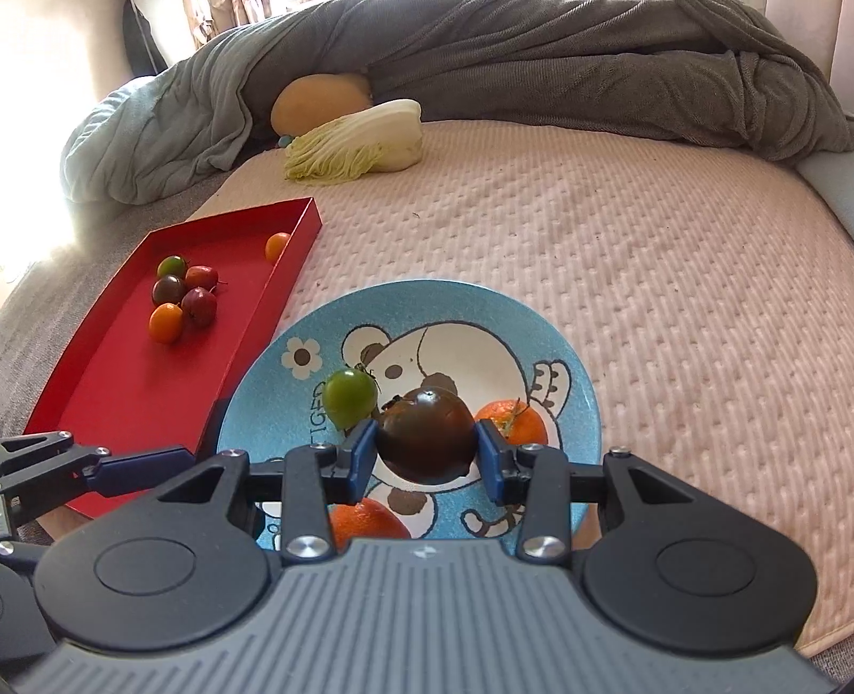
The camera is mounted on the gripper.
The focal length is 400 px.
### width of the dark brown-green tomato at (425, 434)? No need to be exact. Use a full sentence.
The breadth of the dark brown-green tomato at (425, 434) is about 33 mm.

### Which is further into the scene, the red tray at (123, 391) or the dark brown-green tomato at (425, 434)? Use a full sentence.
Of the two, the red tray at (123, 391) and the dark brown-green tomato at (425, 434), the farther is the red tray.

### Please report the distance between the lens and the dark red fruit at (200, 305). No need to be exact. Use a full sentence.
In this image, the depth of the dark red fruit at (200, 305) is roughly 299 mm.

